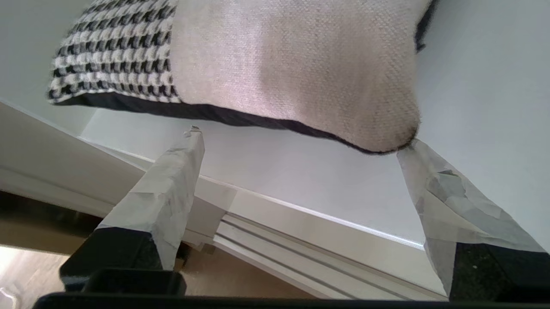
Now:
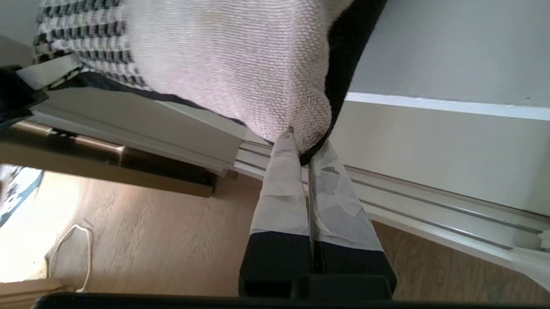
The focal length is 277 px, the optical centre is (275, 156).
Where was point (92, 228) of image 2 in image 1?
[22, 296]
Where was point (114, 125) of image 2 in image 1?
[85, 193]
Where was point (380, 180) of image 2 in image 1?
[380, 277]
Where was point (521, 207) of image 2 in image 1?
out of view
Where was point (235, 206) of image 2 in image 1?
[208, 286]
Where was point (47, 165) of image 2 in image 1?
out of view
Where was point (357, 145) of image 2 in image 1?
[354, 234]
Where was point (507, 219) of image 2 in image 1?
out of view
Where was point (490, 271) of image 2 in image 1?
out of view
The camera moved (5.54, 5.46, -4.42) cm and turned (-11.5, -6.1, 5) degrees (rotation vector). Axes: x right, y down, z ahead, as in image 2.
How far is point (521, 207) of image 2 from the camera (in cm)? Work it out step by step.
Match in image 1: out of view, so can't triangulate
Depth ≈ 45.3 cm
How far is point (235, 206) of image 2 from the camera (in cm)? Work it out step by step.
Match in image 1: (208, 286)
Lens distortion: small
Corrected for the turn = (208, 286) rotated by (11.5, 6.1, -5) degrees = (250, 225)
Disparity in y = 225 - 206 = 19 px
Pixels from centre = 225 - 156 = 69 px
Depth = (focal length × move down - pixels from centre × move ahead) / disparity = (277 × 5.46 - 69 × (-4.42)) / 19 = (1512.42 - (-304.98)) / 19 = 1817.4 / 19 = 95.7 cm
